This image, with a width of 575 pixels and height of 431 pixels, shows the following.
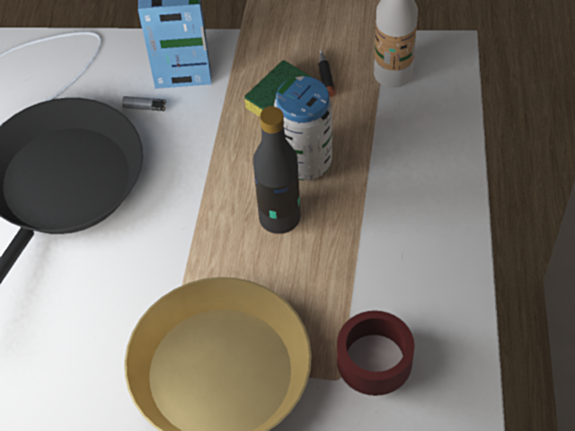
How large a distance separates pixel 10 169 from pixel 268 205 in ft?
1.350

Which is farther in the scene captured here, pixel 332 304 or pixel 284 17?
pixel 284 17

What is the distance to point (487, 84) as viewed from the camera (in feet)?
8.992

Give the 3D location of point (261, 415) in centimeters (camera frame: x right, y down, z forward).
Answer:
(-3.3, 25.5, 140.6)

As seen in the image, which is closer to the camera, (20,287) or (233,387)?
(233,387)

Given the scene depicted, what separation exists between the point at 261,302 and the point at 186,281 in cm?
12.0

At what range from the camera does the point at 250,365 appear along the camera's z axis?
144.5cm

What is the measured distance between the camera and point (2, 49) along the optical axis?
177.5 centimetres

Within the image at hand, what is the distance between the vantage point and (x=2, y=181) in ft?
5.323

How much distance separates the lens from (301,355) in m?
1.423

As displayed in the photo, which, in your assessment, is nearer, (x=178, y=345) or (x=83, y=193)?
(x=178, y=345)

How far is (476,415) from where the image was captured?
1401 millimetres

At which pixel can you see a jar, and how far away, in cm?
[307,124], 149.9 cm

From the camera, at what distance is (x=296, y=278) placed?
1520 millimetres

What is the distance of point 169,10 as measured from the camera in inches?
62.05

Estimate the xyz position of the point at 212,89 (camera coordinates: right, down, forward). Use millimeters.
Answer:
(-117, -196, 1713)

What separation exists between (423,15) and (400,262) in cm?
148.4

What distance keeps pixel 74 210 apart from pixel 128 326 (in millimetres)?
210
